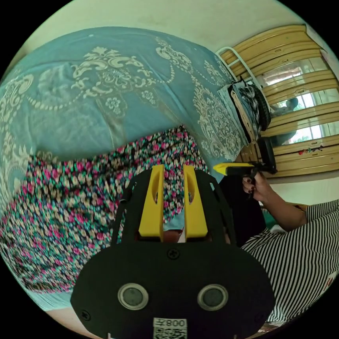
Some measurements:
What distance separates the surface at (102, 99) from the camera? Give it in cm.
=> It's 24.6 cm away.
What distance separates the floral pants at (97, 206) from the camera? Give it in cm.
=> It's 21.4 cm away.
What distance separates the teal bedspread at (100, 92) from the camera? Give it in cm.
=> It's 24.4 cm away.
